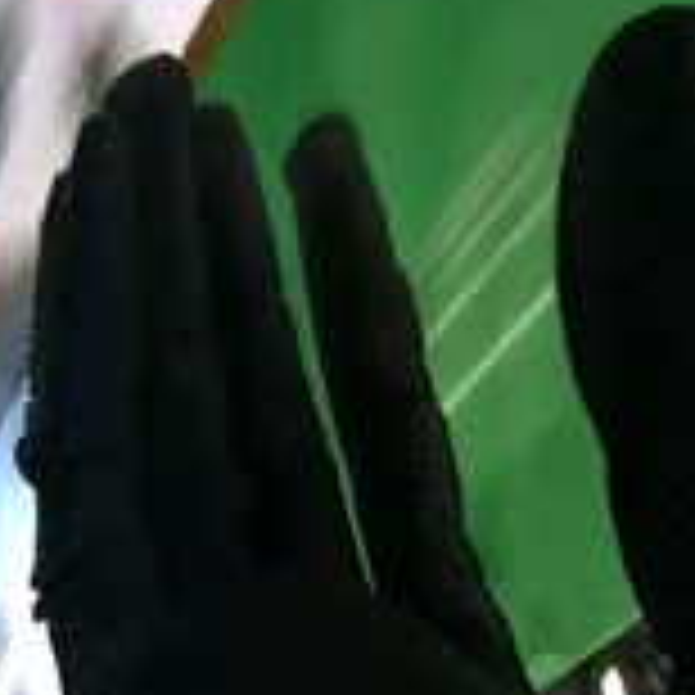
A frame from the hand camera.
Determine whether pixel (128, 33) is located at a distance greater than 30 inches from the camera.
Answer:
No.
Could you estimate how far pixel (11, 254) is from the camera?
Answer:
331 millimetres.
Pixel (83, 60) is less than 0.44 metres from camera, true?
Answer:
Yes.
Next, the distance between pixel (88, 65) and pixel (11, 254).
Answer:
107 millimetres.
